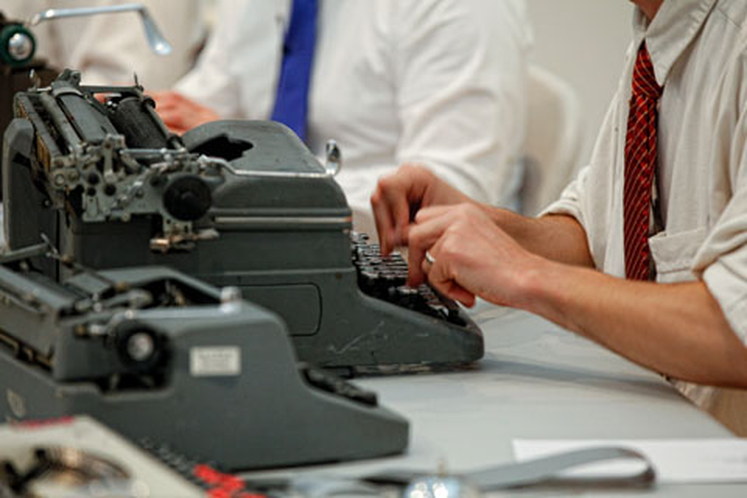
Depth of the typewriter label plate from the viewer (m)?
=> Close to 1.57 metres.
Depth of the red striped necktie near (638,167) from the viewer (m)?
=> Close to 2.08 metres.
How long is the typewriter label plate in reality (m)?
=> Around 0.04 metres long.
